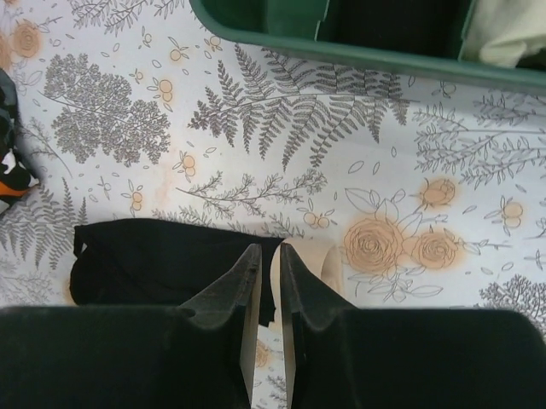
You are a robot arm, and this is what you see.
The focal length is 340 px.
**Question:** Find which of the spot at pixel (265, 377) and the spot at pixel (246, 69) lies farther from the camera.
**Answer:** The spot at pixel (265, 377) is farther.

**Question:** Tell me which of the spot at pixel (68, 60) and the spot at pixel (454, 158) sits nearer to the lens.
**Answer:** The spot at pixel (454, 158) is nearer the lens.

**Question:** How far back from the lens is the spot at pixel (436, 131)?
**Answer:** Looks like 21.0 cm.

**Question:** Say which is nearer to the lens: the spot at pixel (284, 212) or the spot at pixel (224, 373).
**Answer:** I'd say the spot at pixel (224, 373).

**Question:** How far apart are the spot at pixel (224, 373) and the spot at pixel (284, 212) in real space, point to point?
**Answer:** I'd say 19.5 cm.

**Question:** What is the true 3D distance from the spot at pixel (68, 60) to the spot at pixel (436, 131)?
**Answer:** They're about 29.1 cm apart.

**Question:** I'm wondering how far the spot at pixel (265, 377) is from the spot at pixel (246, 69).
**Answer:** Roughly 25.1 cm in a straight line.

